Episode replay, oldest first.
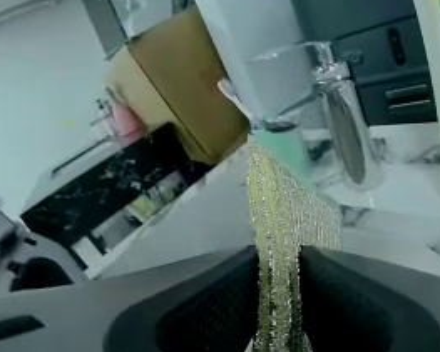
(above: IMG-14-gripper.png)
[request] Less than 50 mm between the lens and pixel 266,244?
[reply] no
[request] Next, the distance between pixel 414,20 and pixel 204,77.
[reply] 621 mm
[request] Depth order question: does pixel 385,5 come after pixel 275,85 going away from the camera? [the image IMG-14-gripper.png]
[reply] no
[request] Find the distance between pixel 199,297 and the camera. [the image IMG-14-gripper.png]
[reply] 76 mm
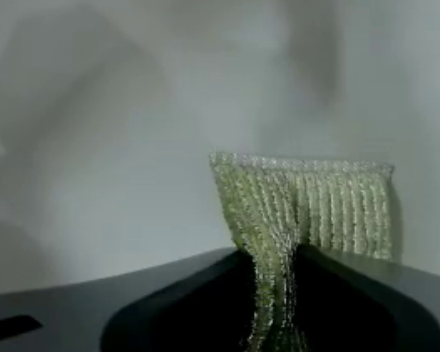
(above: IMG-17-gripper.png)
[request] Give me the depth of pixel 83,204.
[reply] 160 mm
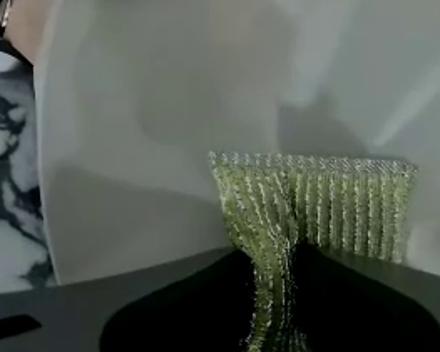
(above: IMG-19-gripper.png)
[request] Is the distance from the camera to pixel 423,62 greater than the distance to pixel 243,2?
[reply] no
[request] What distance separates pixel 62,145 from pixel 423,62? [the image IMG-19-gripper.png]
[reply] 170 mm
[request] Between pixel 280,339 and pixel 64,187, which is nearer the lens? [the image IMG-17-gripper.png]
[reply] pixel 280,339
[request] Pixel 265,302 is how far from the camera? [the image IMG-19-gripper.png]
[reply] 112 mm
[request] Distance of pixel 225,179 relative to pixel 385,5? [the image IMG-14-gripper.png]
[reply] 493 mm
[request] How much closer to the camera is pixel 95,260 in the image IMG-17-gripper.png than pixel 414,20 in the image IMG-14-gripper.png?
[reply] 203 mm
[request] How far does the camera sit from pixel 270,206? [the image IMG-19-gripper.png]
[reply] 107 mm
